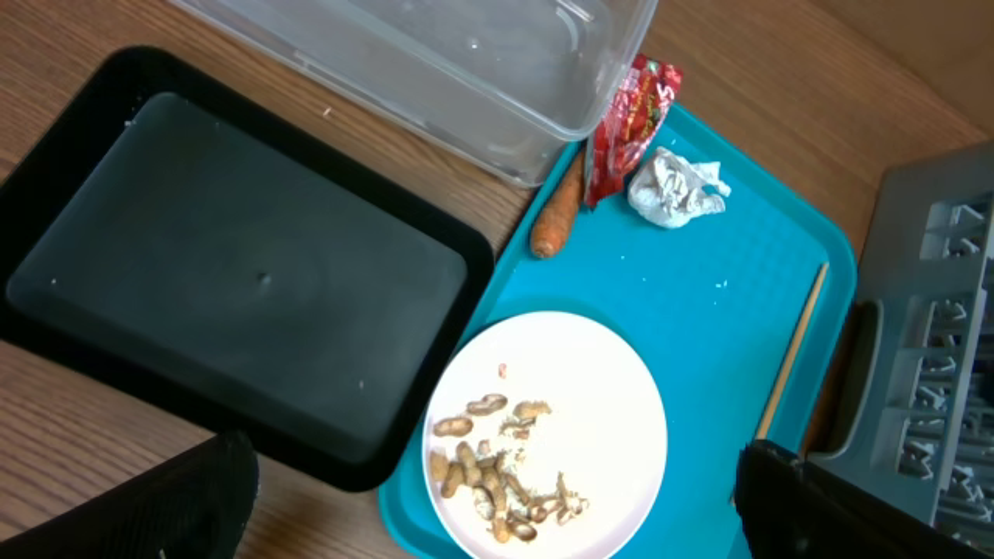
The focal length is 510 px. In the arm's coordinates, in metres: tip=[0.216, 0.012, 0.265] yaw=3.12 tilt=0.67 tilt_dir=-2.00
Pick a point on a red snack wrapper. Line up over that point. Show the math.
Red snack wrapper: at (618, 142)
Where the gripper would land: (380, 384)
Gap right in the picture ≈ 0.176 m
Gap up in the picture ≈ 0.190 m
Picture right, in the arm's axes = (cos(yaw), sin(yaw)) = (cos(3.12), sin(3.12)) = (-1.000, 0.022)
Picture up, in the arm's axes = (-sin(yaw), cos(yaw)) = (-0.022, -1.000)
Move = gap right × picture right + gap up × picture up = 0.176 × (-1.000, 0.022) + 0.190 × (-0.022, -1.000) = (-0.180, -0.186) m
New position = tip + move = (0.216, 0.012) + (-0.180, -0.186) = (0.036, -0.174) m
Distance to move = √((-0.180)² + (-0.186)²) = 0.259 m
Lined up before the move (within 0.02 m)? 0.259 ≥ 0.02, so no
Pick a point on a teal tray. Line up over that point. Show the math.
Teal tray: at (699, 288)
Where the gripper would land: (380, 384)
Gap right in the picture ≈ 0.265 m
Gap up in the picture ≈ 0.080 m
Picture right, in the arm's axes = (cos(yaw), sin(yaw)) = (cos(3.12), sin(3.12)) = (-1.000, 0.022)
Picture up, in the arm's axes = (-sin(yaw), cos(yaw)) = (-0.022, -1.000)
Move = gap right × picture right + gap up × picture up = 0.265 × (-1.000, 0.022) + 0.080 × (-0.022, -1.000) = (-0.267, -0.074) m
New position = tip + move = (0.216, 0.012) + (-0.267, -0.074) = (-0.051, -0.062) m
Distance to move = √((-0.267)² + (-0.074)²) = 0.277 m
Lined up before the move (within 0.02 m)? 0.277 ≥ 0.02, so no
